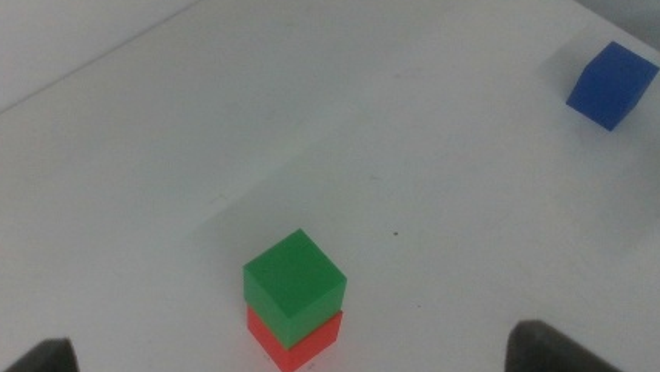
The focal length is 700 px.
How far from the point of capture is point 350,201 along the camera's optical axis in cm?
63.4

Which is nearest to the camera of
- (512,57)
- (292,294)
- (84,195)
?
(292,294)

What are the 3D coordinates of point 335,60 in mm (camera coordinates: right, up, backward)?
(5, 132, -745)

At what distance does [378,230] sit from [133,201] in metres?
0.223

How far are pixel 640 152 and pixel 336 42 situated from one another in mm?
318

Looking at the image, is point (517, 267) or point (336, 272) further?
point (517, 267)

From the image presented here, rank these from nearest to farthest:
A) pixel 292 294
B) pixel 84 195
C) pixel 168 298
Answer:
pixel 292 294, pixel 168 298, pixel 84 195

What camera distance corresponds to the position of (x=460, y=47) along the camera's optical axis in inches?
30.17

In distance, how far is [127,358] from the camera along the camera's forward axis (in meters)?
0.533

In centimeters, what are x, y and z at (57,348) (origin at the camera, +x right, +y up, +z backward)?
(-4.3, -2.6, -10.8)

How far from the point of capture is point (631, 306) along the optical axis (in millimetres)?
583

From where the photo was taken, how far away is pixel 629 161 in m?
0.673

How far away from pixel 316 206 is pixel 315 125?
3.85 inches

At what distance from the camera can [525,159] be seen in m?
0.669

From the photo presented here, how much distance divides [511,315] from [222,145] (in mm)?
301

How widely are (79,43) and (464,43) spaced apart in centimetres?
40.0

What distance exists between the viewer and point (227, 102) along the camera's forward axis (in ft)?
2.305

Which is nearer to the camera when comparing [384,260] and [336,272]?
[336,272]

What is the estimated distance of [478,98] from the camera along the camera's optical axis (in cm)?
71.9

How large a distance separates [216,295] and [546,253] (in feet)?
0.920

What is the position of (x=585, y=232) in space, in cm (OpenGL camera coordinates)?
(21.9, -4.0, -62.3)

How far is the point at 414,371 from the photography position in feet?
1.768

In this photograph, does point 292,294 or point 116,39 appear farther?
point 116,39
